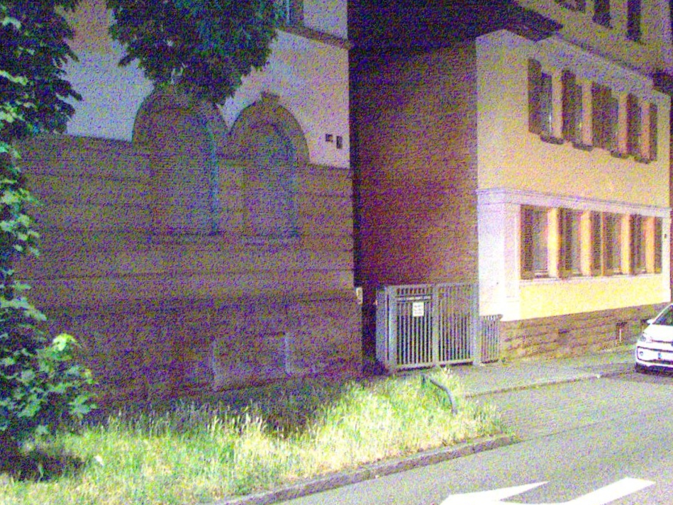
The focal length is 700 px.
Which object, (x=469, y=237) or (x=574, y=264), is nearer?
(x=469, y=237)

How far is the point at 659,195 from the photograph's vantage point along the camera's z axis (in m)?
21.3

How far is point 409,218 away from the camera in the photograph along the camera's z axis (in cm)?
1693

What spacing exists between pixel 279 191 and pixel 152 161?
226 cm

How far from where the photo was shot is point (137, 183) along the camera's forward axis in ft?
28.3

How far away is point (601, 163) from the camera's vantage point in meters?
18.6

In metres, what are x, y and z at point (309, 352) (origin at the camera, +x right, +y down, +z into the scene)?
(-0.42, 1.48, 10.74)

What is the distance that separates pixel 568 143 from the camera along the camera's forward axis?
17308mm

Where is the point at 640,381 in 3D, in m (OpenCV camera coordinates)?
(5.29, 2.23, 13.15)

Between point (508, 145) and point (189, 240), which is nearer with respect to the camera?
point (189, 240)

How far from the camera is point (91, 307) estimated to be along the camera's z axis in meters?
8.06

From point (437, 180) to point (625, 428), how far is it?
338 inches

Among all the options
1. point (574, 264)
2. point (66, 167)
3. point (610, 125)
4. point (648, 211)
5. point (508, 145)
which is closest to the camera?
point (66, 167)

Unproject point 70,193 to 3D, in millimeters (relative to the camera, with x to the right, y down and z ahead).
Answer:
(-3114, -663, 7959)

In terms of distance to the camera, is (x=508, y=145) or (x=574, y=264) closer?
(x=508, y=145)

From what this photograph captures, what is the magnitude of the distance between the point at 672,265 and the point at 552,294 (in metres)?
11.4

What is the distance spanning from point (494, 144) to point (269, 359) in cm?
764

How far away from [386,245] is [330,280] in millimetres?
6286

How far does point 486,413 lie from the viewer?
8160 mm

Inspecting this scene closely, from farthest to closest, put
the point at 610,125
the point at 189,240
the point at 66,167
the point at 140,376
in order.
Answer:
1. the point at 610,125
2. the point at 189,240
3. the point at 140,376
4. the point at 66,167

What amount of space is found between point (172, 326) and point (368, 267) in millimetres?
9293

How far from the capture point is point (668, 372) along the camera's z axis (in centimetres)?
1512

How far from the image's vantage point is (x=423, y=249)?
54.7ft
